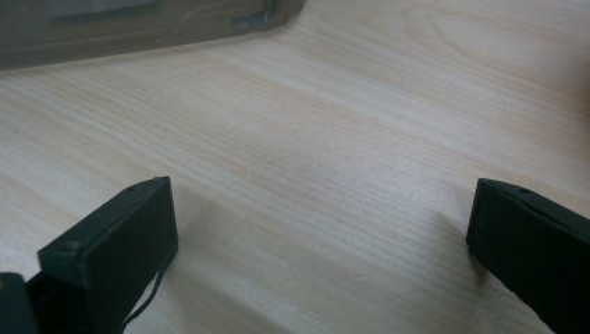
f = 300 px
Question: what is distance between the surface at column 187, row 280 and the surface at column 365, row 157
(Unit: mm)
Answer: About 72mm apart.

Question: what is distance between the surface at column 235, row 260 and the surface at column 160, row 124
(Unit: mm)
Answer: About 61mm apart.

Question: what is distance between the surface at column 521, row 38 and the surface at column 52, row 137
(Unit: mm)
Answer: About 206mm apart.

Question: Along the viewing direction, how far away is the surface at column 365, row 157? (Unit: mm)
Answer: Approximately 111mm.

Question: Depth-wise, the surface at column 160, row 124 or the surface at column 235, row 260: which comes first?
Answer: The surface at column 235, row 260, by the look of it.

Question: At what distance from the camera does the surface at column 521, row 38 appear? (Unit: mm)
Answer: Estimated at 140mm.

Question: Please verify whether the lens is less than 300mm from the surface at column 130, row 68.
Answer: Yes.

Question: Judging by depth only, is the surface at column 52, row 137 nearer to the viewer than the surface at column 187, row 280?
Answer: No.

